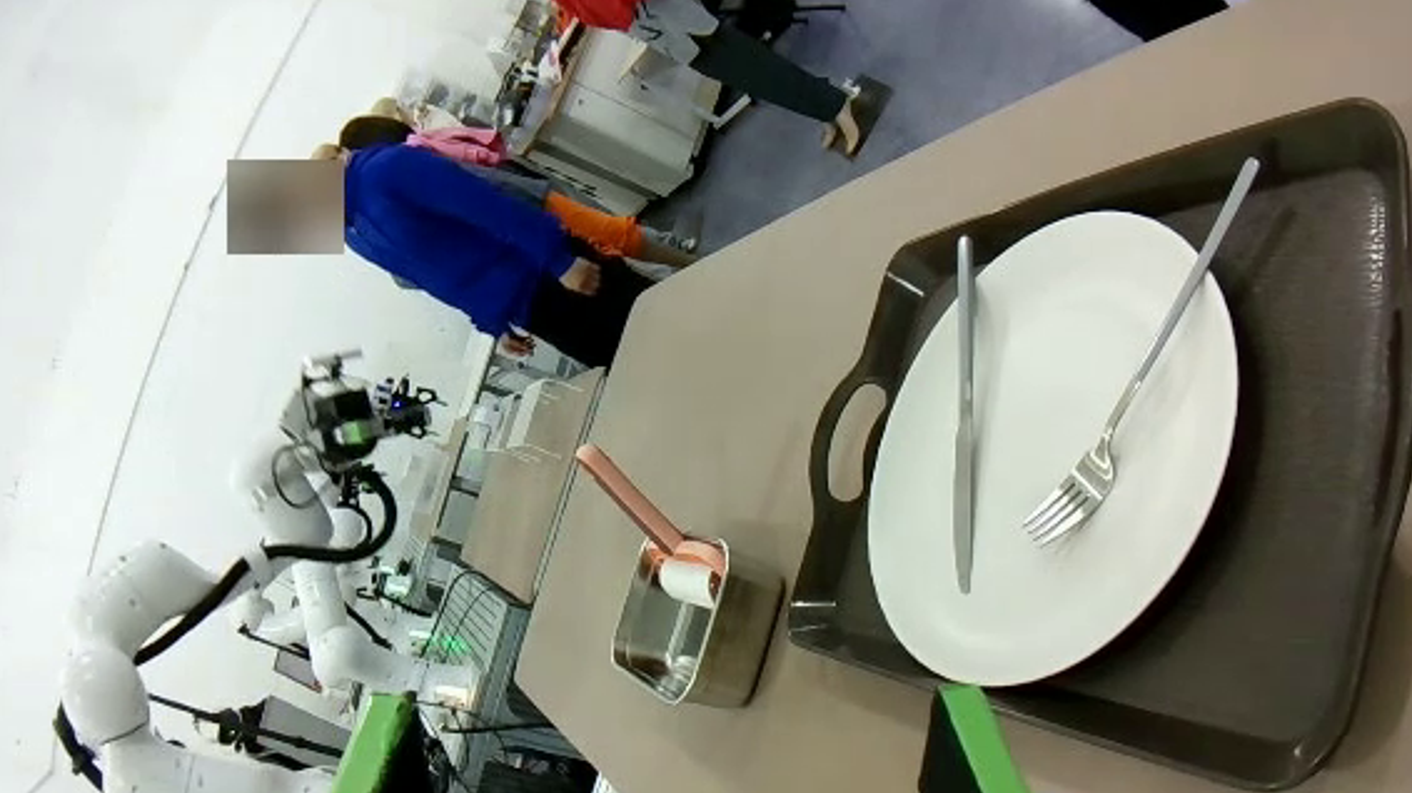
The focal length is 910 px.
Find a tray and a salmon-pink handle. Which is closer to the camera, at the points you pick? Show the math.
Tray: at (1231, 682), depth ≈ 31.7 cm
Salmon-pink handle: at (654, 524), depth ≈ 70.4 cm
Comparison: 31.7 < 70.4
Closer to the camera: tray
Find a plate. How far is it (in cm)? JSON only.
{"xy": [1076, 300], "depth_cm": 45.2}
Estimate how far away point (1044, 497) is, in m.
0.440
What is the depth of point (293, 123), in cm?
427.2
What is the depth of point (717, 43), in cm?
272.2
